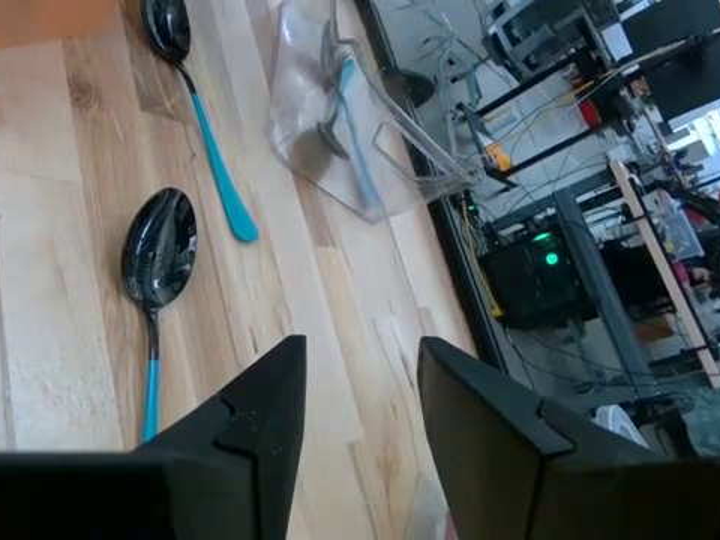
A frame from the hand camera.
What left/right and up/down correction puts the spoon seen at (x=162, y=30) dead ahead of the jaws?
Left: 4.6 inches; up: 3.7 inches

I need to center on the blue handle seen at (x=236, y=212). Shift left or right?
Left

